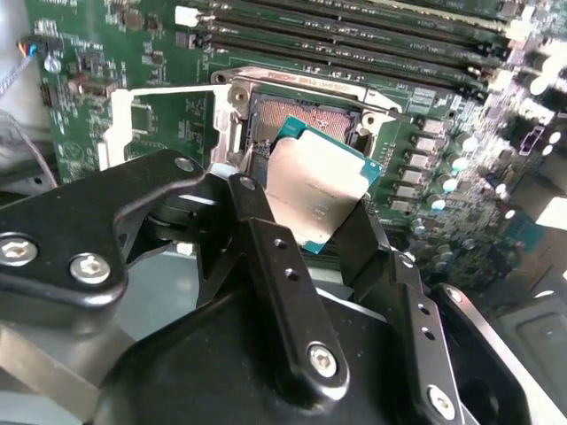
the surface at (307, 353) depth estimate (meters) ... 0.06
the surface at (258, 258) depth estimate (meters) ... 0.08
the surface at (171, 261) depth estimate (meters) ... 0.24
